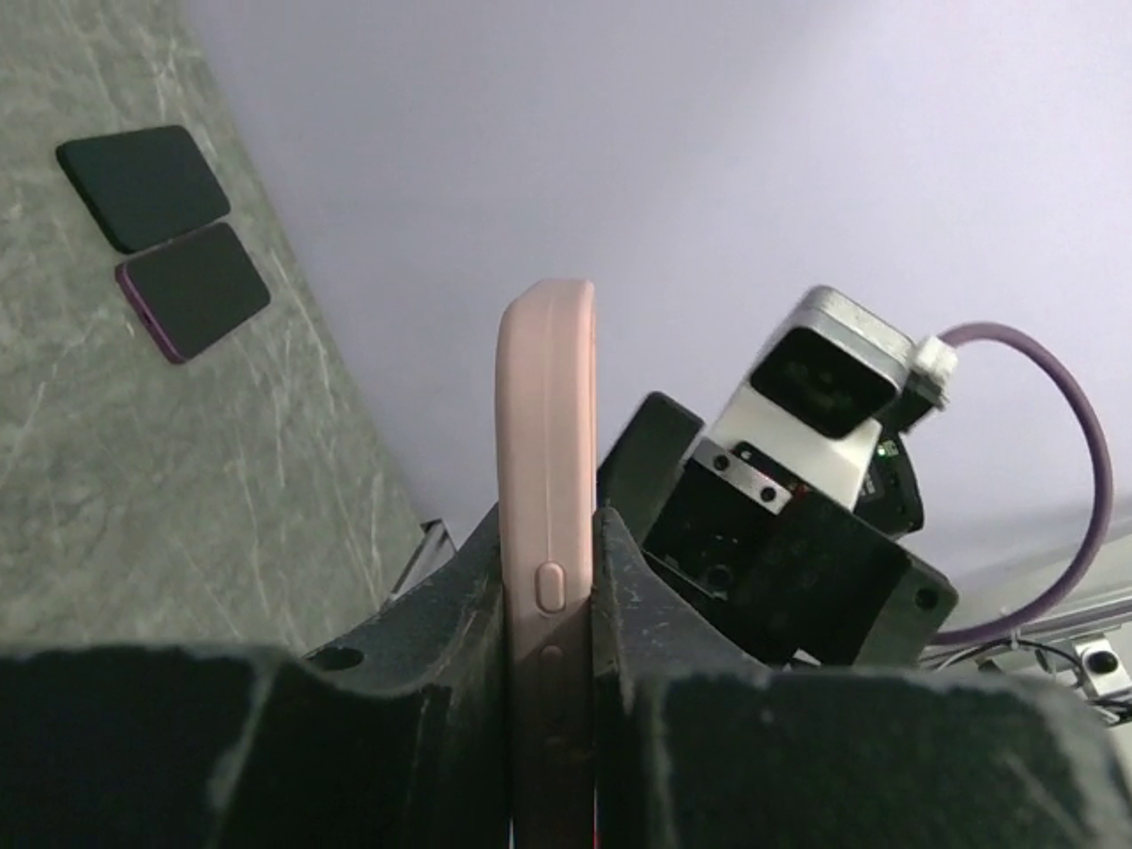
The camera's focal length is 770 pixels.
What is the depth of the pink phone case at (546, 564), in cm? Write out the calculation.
Actual span ≈ 1.2 cm
Edges: (501, 564), (591, 564)
Apparent span = 591 − 501 = 90 px
Depth = focal length × actual span ÷ apparent span = 770 × 1.2 ÷ 90 = 10.3 cm
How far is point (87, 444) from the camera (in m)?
0.406
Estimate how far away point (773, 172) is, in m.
0.699
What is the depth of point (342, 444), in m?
0.681
